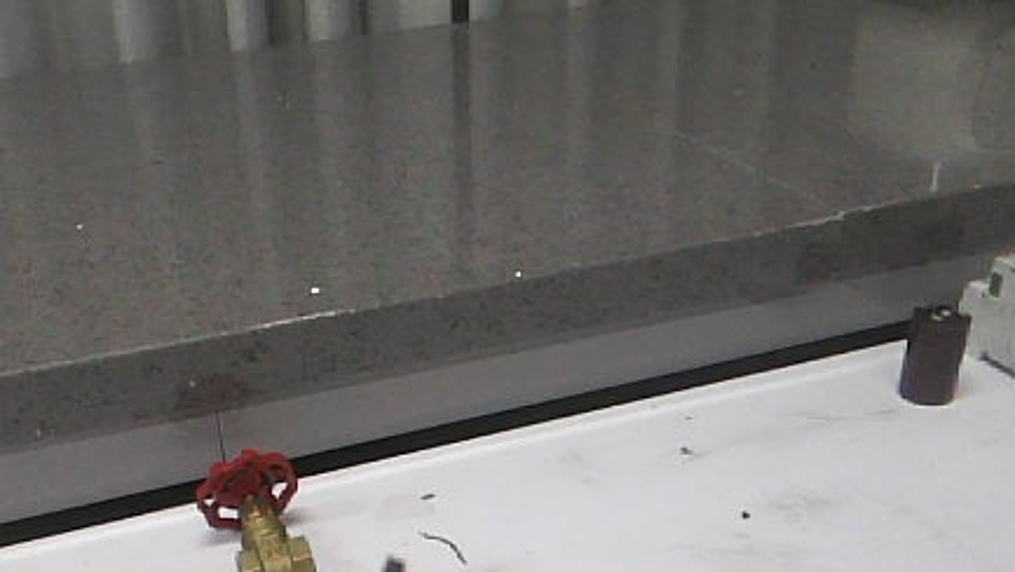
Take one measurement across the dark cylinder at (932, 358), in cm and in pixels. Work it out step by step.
True span: about 5.7 cm
Edges: (923, 405), (943, 306)
Span in the image = sqrt((943 - 923)^2 + (405 - 306)^2) = 101 px
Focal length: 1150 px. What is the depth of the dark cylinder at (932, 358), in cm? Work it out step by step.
Distance = focal length * true span / span in the image = 1150 * 5.7 / 101 = 64.9 cm
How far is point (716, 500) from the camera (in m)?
0.595
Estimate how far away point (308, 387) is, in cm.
61.2
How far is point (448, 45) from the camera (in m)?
1.107
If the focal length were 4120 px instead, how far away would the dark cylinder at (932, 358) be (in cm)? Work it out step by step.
Distance = focal length * true span / span in the image = 4120 * 5.7 / 101 = 232.5 cm
